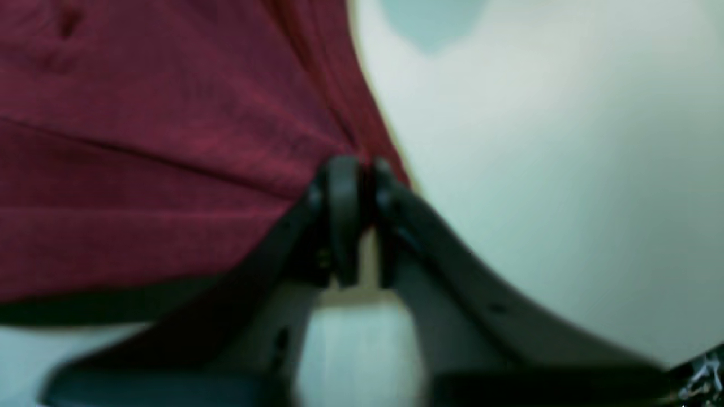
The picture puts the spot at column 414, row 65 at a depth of 17.7 cm.
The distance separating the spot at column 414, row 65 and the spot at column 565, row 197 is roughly 12.9 cm.
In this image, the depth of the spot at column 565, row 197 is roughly 20.0 cm.
